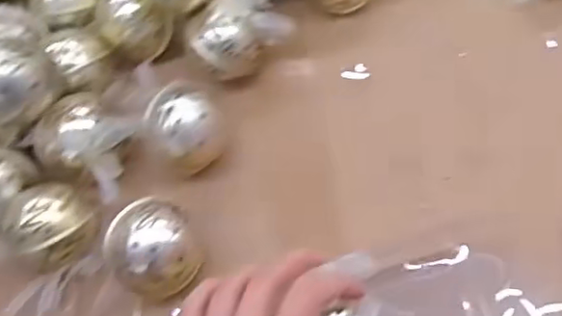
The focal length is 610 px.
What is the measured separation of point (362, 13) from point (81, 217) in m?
0.260

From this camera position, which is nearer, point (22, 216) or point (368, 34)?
point (22, 216)

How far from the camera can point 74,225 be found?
40.2 cm

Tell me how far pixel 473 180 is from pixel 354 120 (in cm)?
9.6

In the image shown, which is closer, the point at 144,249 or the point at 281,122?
the point at 144,249

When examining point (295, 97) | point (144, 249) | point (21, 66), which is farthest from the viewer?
point (295, 97)

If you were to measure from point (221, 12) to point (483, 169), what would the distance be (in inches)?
8.56

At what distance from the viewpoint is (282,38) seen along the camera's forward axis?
0.463 meters

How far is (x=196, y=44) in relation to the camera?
44.3cm

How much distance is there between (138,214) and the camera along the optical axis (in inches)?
15.10

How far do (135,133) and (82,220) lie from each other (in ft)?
0.220

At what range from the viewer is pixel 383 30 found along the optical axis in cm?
48.1

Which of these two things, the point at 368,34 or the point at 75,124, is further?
the point at 368,34

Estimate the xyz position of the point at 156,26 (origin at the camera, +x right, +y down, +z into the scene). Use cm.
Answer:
(-9.4, -10.1, 47.9)

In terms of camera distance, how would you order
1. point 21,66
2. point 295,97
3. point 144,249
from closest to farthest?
point 144,249 < point 21,66 < point 295,97

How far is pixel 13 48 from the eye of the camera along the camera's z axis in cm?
41.6

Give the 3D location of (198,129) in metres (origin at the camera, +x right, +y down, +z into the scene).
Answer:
(-0.054, -0.019, 0.411)

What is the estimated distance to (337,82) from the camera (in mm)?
465

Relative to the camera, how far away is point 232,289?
0.324 m

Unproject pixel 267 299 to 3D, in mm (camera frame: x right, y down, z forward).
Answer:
(-6, 72, 317)

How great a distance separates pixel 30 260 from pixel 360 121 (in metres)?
0.238

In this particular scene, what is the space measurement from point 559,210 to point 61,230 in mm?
322

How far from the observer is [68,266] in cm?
40.3
